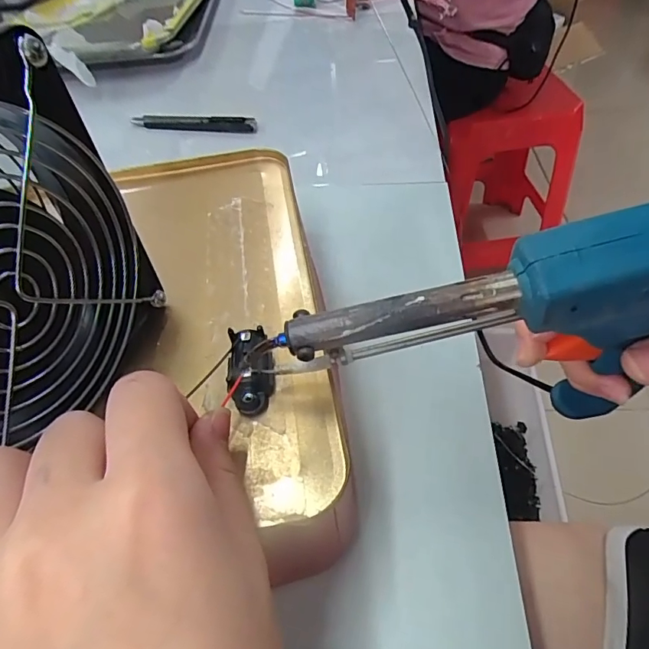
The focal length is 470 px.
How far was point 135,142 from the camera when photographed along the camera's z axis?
482 mm

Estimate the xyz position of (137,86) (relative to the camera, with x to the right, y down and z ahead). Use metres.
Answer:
(-0.218, -0.277, 0.551)

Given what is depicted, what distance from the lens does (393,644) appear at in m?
0.186

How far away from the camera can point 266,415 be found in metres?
0.184

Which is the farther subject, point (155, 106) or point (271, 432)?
point (155, 106)

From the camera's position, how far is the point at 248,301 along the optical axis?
224 mm

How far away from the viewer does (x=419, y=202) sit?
1.161 ft

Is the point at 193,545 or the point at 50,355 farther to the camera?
the point at 50,355

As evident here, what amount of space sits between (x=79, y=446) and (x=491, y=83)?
1079 mm

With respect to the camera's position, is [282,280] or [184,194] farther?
[184,194]

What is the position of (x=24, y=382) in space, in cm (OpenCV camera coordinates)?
(-10.0, 1.9, 15.8)

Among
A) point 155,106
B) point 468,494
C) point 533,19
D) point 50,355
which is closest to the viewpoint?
point 50,355

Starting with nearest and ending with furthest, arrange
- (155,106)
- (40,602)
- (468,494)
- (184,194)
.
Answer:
(40,602) < (468,494) < (184,194) < (155,106)

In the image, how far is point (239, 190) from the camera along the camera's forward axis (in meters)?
0.286

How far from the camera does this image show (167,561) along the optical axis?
0.326 feet

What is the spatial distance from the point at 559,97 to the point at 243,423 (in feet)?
3.624

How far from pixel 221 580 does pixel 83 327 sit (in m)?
0.115

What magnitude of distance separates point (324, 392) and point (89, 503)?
10.0 centimetres

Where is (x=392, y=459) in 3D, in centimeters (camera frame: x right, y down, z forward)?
(3.3, 6.6, 23.2)

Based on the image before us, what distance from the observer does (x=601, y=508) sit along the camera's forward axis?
54.7 cm

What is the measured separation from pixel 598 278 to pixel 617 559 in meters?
0.297

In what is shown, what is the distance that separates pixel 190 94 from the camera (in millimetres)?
551

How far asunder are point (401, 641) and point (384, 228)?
24.8 cm
